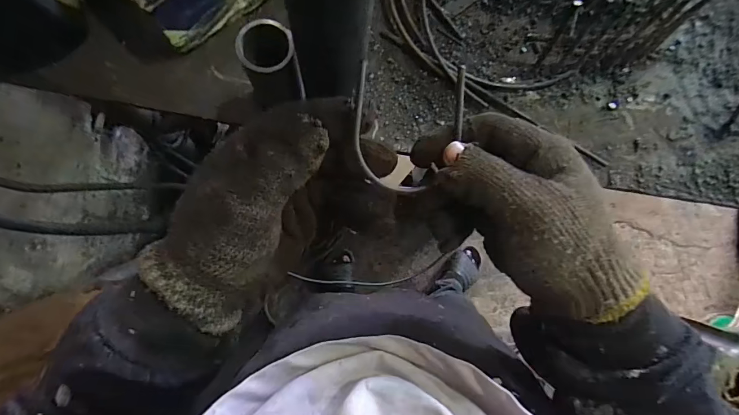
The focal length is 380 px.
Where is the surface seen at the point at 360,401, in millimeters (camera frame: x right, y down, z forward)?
(-5, 102, 198)

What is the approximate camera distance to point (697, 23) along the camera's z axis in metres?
0.400

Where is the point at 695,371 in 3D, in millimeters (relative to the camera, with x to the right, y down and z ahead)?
(178, 90, 206)

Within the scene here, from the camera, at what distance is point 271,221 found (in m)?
0.199

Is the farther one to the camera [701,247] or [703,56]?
[701,247]

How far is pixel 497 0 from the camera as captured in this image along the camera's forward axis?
39.4 centimetres

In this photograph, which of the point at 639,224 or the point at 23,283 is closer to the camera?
the point at 23,283

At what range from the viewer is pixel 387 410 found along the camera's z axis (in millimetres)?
202

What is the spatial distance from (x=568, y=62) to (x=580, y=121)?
6.1 cm

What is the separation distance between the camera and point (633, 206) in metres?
1.321

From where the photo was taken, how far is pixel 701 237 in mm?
1308

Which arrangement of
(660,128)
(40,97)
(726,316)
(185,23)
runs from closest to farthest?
1. (185,23)
2. (660,128)
3. (40,97)
4. (726,316)

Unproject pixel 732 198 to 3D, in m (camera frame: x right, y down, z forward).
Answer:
(0.361, -0.009, 0.374)

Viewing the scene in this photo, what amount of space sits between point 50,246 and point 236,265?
2.434ft

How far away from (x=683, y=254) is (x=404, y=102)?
143.4 centimetres

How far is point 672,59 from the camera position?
39.4 centimetres

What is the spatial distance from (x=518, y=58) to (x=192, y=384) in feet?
1.321

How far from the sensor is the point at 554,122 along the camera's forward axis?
38.2 cm

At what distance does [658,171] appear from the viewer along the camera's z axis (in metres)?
0.376

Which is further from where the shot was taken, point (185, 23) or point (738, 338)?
point (738, 338)

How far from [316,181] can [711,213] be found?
161.4 cm

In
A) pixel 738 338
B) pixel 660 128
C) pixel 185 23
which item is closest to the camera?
pixel 185 23

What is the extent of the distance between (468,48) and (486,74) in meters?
0.033
